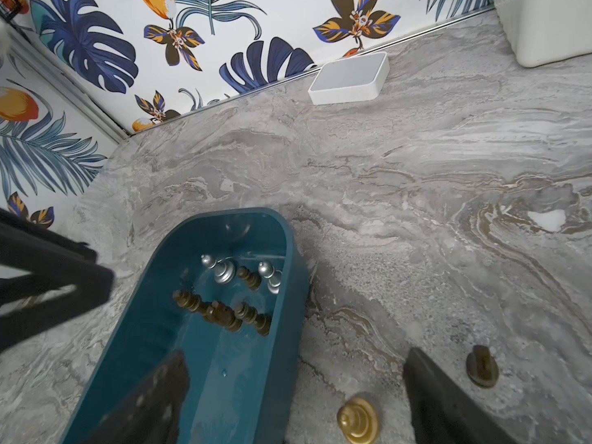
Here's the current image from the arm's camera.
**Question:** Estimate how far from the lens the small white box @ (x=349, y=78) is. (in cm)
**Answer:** 38.0 cm

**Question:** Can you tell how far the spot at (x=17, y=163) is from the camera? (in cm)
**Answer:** 61.4 cm

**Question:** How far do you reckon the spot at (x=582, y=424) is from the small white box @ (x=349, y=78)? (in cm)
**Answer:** 37.8 cm

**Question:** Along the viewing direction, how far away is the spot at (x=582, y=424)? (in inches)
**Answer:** 5.9 in

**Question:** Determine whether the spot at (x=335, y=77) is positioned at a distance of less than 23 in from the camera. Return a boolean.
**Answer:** true

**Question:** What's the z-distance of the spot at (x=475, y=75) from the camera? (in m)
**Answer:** 0.312 m

